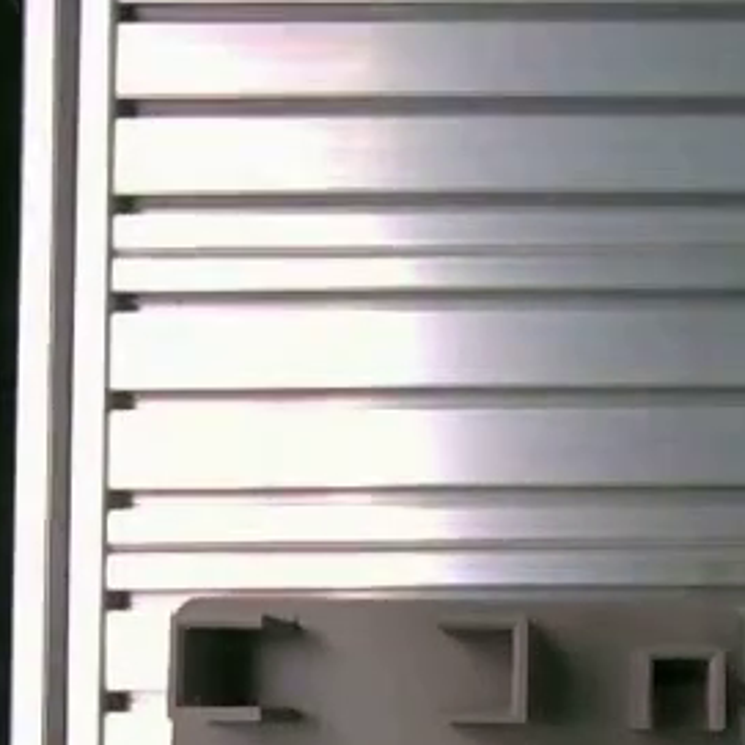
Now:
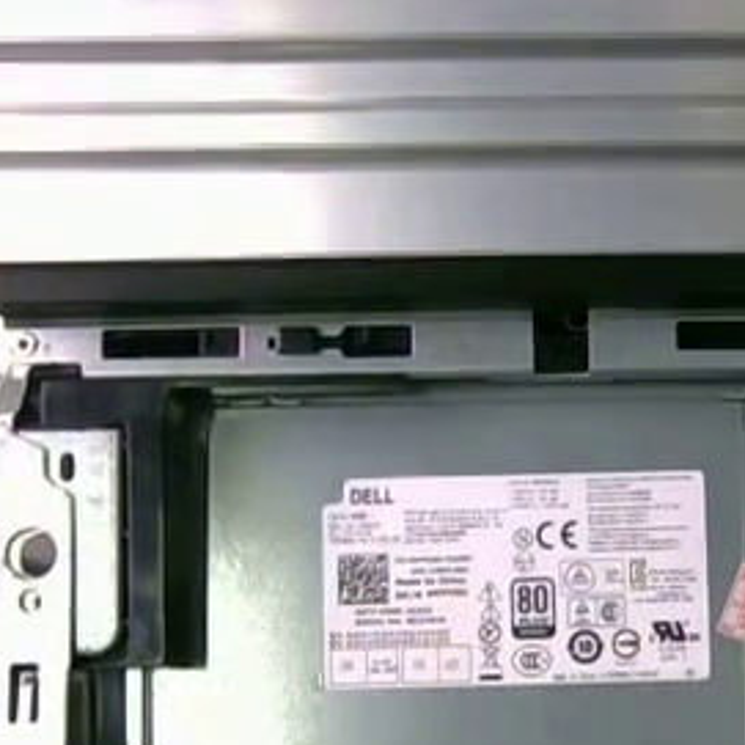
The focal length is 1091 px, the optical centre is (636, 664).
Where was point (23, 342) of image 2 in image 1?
out of view
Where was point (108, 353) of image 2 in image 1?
out of view
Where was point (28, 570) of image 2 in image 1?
out of view
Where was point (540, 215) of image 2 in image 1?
out of view
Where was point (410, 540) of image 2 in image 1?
out of view
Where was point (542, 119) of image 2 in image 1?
out of view
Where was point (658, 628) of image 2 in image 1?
out of view
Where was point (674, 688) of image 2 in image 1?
out of view
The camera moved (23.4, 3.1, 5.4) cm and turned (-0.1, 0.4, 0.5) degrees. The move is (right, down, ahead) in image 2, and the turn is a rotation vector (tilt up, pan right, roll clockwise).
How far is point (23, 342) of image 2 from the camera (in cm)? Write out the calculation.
Match in image 1: out of view, so can't triangulate
Estimated depth ≈ 21.1 cm
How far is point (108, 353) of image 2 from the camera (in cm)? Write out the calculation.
Match in image 1: out of view, so can't triangulate
Estimated depth ≈ 21.1 cm
